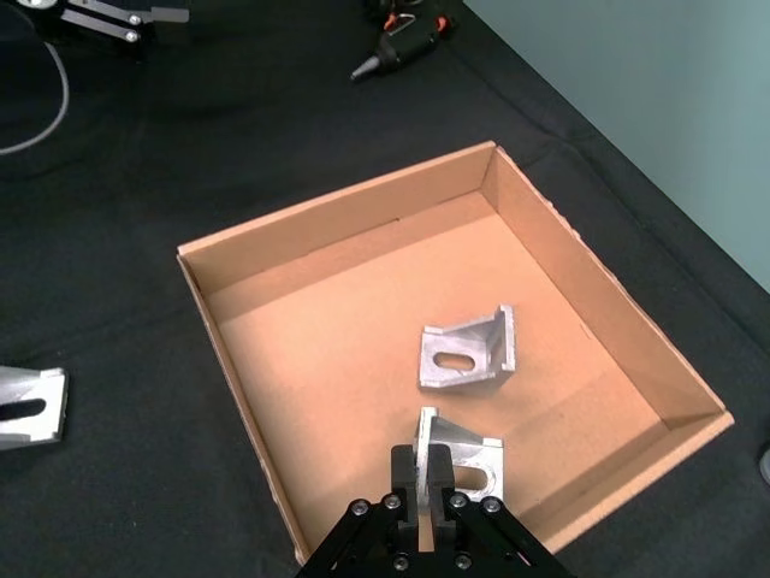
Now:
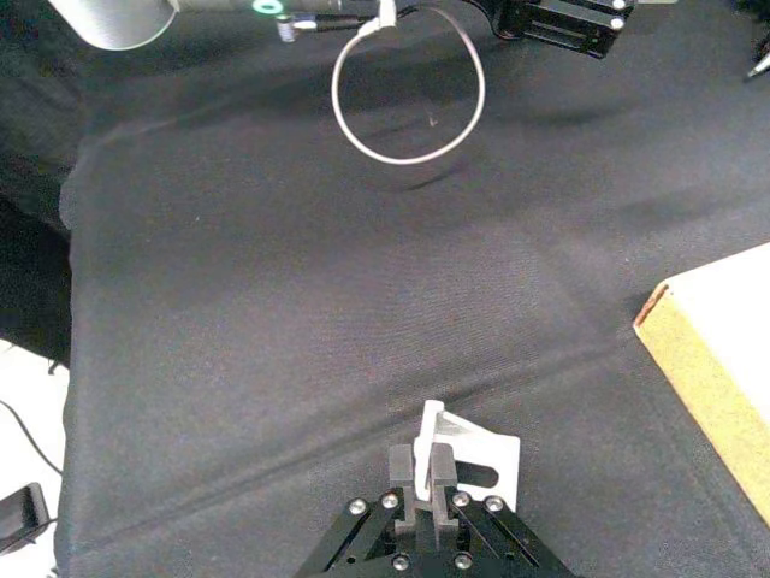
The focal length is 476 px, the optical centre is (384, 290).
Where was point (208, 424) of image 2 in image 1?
out of view
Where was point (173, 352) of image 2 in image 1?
out of view
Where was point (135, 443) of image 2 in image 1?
out of view
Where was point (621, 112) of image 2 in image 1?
[247, 107]
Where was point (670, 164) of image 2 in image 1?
[274, 152]
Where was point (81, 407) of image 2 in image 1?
out of view
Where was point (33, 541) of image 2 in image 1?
out of view
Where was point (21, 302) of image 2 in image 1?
out of view
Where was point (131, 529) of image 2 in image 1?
out of view
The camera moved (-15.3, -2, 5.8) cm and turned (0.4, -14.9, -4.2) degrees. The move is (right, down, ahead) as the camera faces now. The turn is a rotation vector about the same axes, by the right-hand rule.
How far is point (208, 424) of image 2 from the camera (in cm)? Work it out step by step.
Match in image 1: out of view, so can't triangulate
Depth ~ 22.3 cm
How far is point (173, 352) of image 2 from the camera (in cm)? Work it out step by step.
Match in image 1: out of view, so can't triangulate
Depth ~ 24.5 cm
